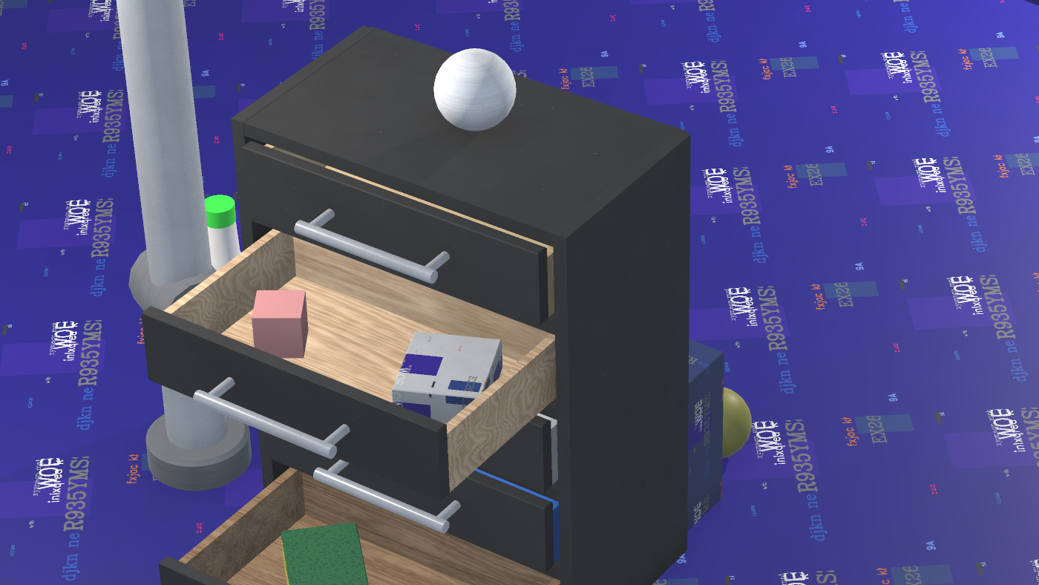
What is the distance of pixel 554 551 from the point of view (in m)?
2.66

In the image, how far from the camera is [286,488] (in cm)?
281.5

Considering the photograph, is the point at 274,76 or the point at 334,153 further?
the point at 274,76

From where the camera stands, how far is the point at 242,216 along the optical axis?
2672mm

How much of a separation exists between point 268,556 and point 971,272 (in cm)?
80.5

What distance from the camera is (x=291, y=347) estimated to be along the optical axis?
8.580ft

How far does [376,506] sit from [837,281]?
0.61 meters

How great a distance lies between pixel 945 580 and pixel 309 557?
1.817 feet

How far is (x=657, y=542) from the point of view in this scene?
276.9 cm

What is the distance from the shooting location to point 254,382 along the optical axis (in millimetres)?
2524

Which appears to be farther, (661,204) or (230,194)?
(230,194)

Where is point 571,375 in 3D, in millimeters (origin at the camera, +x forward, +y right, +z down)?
(2538, 42, 66)

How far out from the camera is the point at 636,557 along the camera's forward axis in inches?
107.99

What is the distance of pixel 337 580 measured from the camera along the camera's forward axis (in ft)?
8.95

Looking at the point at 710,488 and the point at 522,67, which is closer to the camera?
the point at 710,488

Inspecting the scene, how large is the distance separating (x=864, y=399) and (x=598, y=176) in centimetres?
57.1

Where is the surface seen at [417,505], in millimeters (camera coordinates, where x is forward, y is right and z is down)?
(2706, -87, 181)
